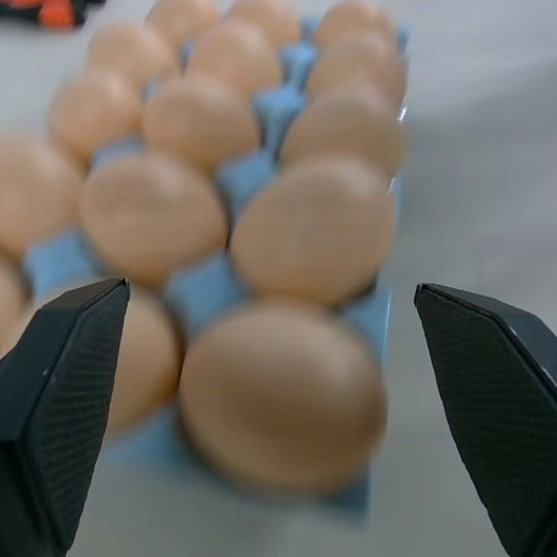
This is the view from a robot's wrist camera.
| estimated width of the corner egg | 42 millimeters. |
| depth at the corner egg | 93 millimeters. |
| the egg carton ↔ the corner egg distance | 42 millimeters. |
